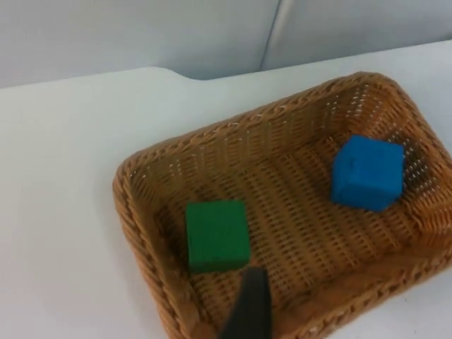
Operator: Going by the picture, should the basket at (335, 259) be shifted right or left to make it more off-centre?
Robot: Right
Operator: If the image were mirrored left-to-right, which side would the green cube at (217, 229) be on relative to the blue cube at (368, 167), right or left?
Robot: Right
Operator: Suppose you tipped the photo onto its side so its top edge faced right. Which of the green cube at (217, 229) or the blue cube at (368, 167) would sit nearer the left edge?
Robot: The green cube
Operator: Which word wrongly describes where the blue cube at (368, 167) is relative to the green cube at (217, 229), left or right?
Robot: Left
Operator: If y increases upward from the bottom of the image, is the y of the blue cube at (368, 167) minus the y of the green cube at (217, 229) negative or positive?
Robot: Positive
